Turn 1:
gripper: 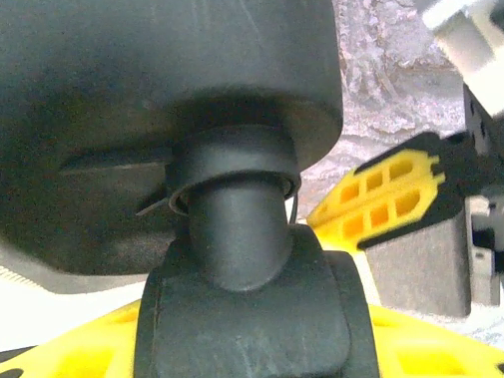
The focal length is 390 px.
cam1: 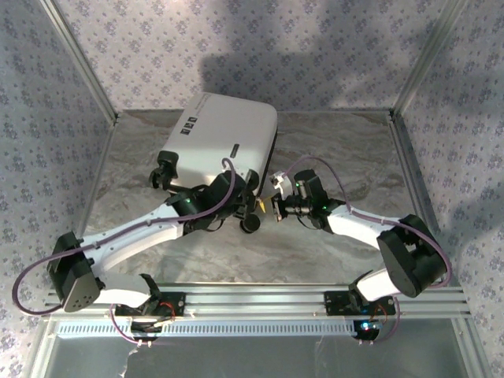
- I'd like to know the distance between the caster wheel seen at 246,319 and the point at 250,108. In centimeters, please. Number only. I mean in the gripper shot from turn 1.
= 3.6
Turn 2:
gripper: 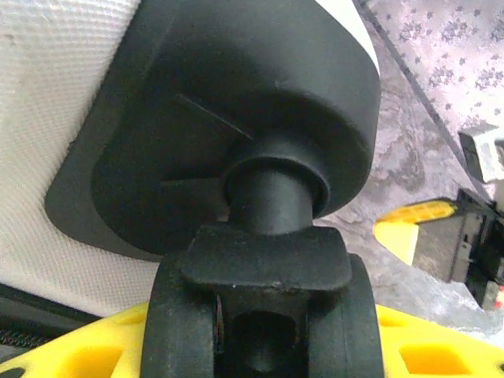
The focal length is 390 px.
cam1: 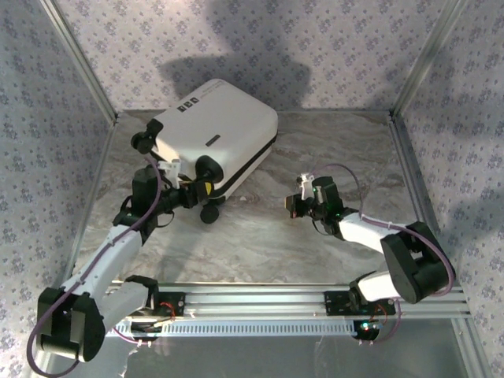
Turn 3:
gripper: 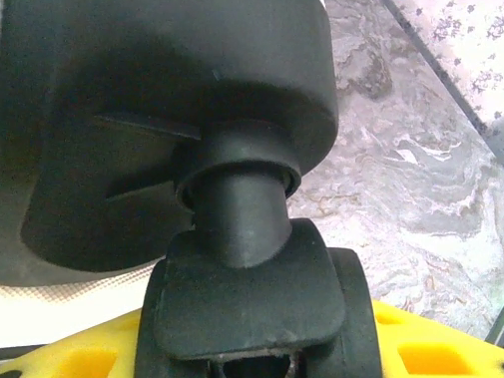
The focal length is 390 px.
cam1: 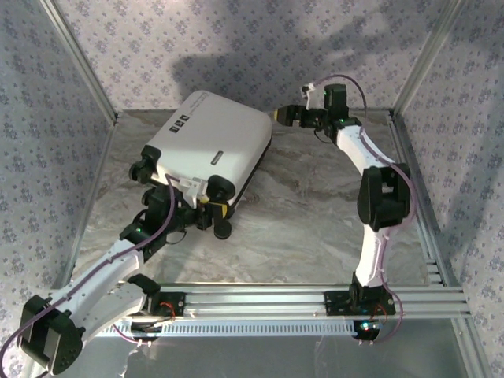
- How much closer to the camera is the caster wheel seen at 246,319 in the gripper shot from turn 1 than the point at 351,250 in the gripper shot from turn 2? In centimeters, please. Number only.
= 34.5
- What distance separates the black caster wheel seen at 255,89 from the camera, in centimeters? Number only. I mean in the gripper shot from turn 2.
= 7.4
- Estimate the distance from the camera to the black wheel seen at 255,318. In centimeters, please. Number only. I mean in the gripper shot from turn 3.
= 6.3
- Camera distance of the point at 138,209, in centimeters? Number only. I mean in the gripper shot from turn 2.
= 9.4
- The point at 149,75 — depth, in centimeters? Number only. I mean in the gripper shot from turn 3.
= 6.5
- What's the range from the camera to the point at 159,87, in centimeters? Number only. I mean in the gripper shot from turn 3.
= 6.7
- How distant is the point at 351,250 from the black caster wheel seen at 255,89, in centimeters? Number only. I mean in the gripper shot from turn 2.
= 36.3
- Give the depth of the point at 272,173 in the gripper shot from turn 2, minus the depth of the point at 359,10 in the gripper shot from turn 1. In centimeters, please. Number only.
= -27.6
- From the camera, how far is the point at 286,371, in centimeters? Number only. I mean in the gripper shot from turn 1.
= 6.2
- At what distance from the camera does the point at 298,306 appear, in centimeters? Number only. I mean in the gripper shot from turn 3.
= 6.4
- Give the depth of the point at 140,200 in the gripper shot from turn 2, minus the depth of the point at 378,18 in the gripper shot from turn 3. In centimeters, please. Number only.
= -53.4
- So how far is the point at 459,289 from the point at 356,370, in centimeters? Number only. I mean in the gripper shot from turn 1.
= 10.0
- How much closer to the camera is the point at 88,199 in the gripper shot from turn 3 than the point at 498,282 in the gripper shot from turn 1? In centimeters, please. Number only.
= 6.2
